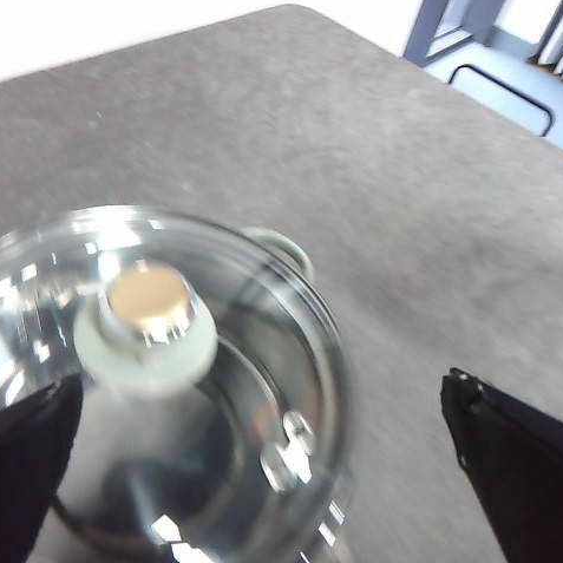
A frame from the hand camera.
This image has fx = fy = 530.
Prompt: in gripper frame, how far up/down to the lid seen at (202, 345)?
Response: 5.7 centimeters down

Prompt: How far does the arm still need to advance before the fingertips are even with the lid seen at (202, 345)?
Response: 13.3 centimeters

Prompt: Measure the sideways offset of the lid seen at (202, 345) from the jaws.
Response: 3.2 centimeters left

